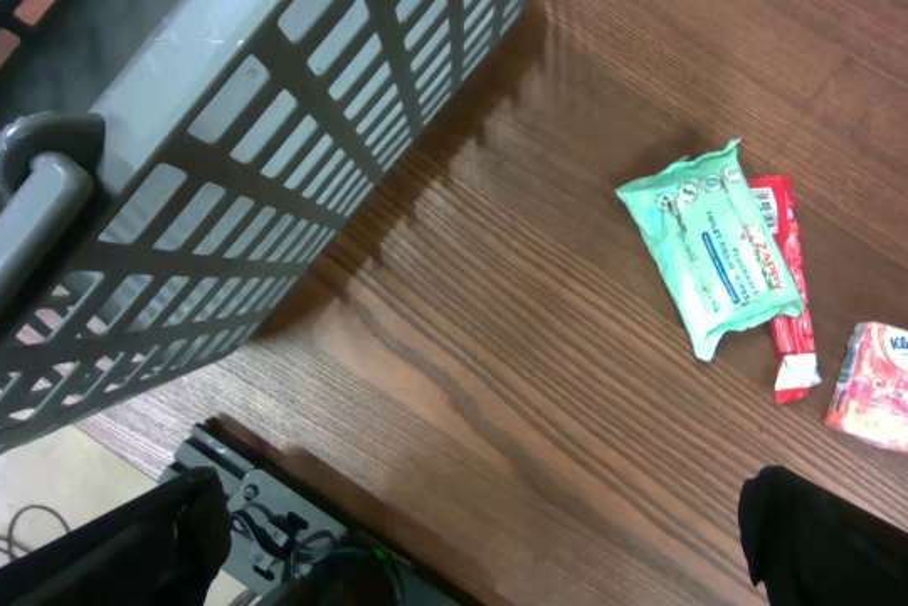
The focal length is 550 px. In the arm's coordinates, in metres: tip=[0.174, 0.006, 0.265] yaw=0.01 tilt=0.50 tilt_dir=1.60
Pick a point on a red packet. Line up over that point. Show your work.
Red packet: at (772, 187)
Where the gripper would land: (496, 369)
Error right in the picture ≈ 0.187 m
Error up in the picture ≈ 0.125 m
Picture right, in the arm's axes = (cos(yaw), sin(yaw)) = (cos(0.01), sin(0.01)) = (1.000, 0.010)
Picture up, in the arm's axes = (-sin(yaw), cos(yaw)) = (-0.010, 1.000)
Move = error right × picture right + error up × picture up = 0.187 × (1.000, 0.010) + 0.125 × (-0.010, 1.000) = (0.186, 0.127) m
Goal = tip + move = (0.174, 0.006) + (0.186, 0.127) = (0.360, 0.133) m
Distance to move = √(0.186² + 0.127²) = 0.225 m
Lined up already (within 0.02 m)? 0.225 ≥ 0.02, so no
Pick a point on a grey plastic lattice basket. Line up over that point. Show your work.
Grey plastic lattice basket: at (142, 253)
Where the gripper would land: (496, 369)
Error right in the picture ≈ -0.102 m
Error up in the picture ≈ 0.051 m
Picture right, in the arm's axes = (cos(yaw), sin(yaw)) = (cos(0.01), sin(0.01)) = (1.000, 0.010)
Picture up, in the arm's axes = (-sin(yaw), cos(yaw)) = (-0.010, 1.000)
Move = error right × picture right + error up × picture up = -0.102 × (1.000, 0.010) + 0.051 × (-0.010, 1.000) = (-0.103, 0.050) m
Goal = tip + move = (0.174, 0.006) + (-0.103, 0.050) = (0.071, 0.056) m
Distance to move = √((-0.103)² + 0.050²) = 0.114 m
Lined up already (within 0.02 m)? 0.114 ≥ 0.02, so no
